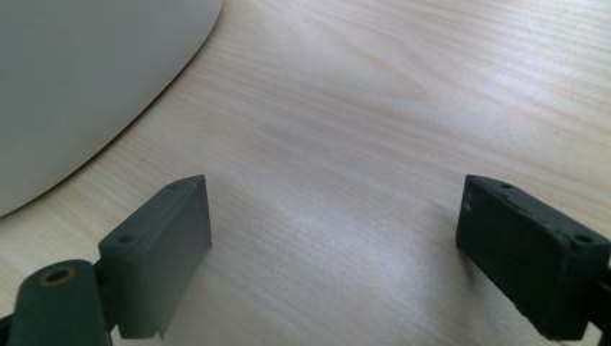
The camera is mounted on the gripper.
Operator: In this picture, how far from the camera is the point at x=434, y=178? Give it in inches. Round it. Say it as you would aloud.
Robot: five inches
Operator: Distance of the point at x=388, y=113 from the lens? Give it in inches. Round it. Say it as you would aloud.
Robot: five inches
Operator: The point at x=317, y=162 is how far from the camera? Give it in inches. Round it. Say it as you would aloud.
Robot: five inches
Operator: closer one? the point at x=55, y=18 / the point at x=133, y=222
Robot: the point at x=133, y=222
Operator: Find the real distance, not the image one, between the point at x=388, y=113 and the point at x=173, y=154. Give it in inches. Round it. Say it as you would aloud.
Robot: three inches
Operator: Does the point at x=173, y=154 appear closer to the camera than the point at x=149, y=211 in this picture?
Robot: nope
